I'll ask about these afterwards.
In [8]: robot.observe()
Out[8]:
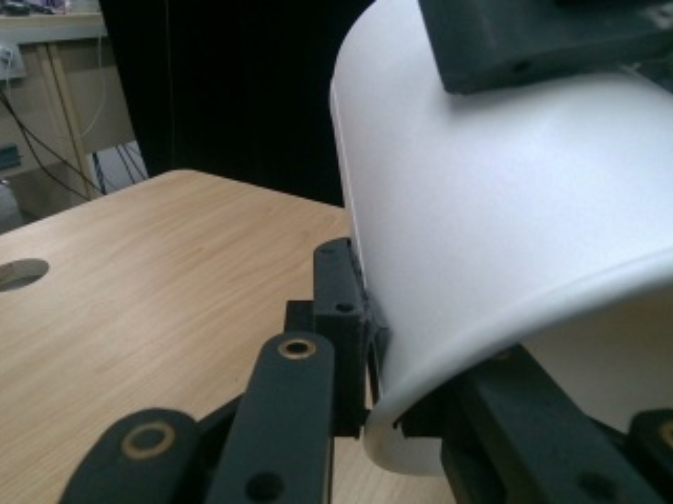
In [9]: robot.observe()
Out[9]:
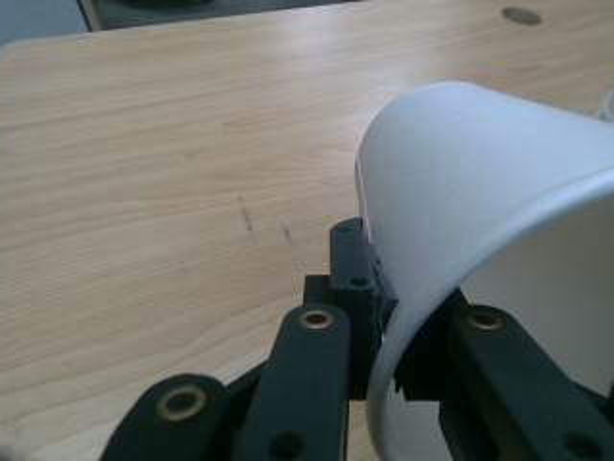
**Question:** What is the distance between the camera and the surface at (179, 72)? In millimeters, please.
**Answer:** 369 millimeters

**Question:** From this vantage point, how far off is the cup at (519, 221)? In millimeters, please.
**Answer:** 63 millimeters

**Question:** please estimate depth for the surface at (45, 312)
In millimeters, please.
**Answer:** 220 millimeters

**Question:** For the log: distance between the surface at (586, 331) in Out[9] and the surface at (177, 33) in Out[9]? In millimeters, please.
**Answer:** 423 millimeters

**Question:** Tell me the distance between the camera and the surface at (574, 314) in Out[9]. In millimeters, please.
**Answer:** 139 millimeters

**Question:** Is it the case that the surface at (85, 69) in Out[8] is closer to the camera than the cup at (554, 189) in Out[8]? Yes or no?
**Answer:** no

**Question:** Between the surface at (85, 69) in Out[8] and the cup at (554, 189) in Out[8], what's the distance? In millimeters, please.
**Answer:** 1641 millimeters

